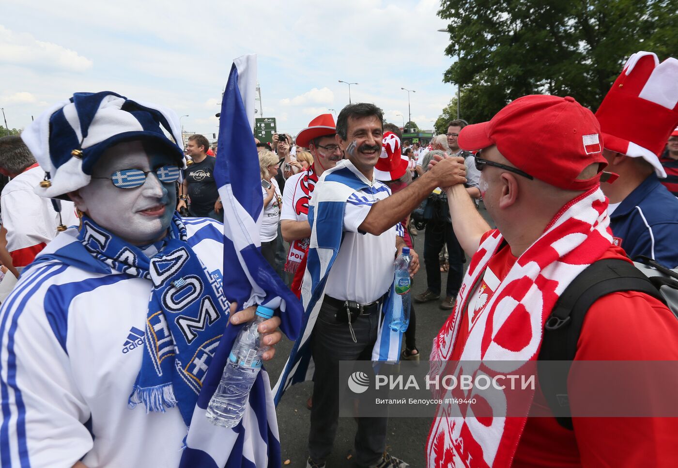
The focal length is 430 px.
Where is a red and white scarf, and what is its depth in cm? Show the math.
Pixel: (300, 210)
Edge pixels: (292, 290), (313, 164)
Size in the image = √((313 - 292)² + (290 - 164)²) = 128 px
Actual size ≈ 58.3 cm
Distance = focal length × actual size / size in the image = 430 × 58.3 / 128 = 195.9 cm
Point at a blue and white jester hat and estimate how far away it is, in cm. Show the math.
Pixel: (94, 135)
Edge pixels: (33, 153), (174, 113)
Size in the image = √((174 - 33)² + (153 - 113)²) = 147 px
Actual size ≈ 24.1 cm
Distance = focal length × actual size / size in the image = 430 × 24.1 / 147 = 70.5 cm
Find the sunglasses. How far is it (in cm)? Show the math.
Pixel: (141, 176)
Edge pixels: (91, 178), (180, 172)
Size in the image = √((180 - 91)² + (178 - 172)²) = 89 px
Actual size ≈ 15.8 cm
Distance = focal length × actual size / size in the image = 430 × 15.8 / 89 = 76.3 cm
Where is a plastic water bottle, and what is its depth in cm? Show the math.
Pixel: (239, 374)
Edge pixels: (220, 425), (264, 306)
Size in the image = √((264 - 220)² + (425 - 306)²) = 127 px
Actual size ≈ 21.9 cm
Distance = focal length × actual size / size in the image = 430 × 21.9 / 127 = 74.1 cm
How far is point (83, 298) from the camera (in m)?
0.69
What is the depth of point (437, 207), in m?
2.70
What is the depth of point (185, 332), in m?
0.77
